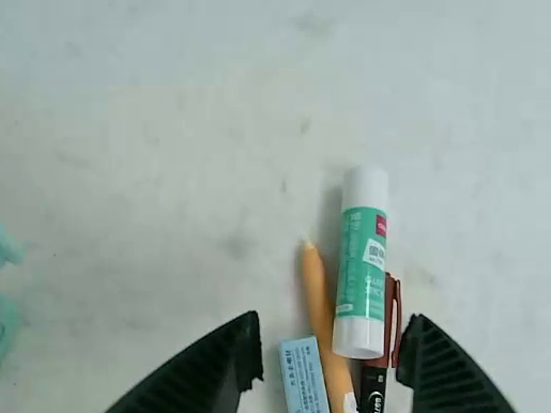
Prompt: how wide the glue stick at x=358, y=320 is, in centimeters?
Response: 2.0 cm

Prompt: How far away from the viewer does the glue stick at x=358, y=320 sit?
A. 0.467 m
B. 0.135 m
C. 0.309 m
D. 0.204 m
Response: D

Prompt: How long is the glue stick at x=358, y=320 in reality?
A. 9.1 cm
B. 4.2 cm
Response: A

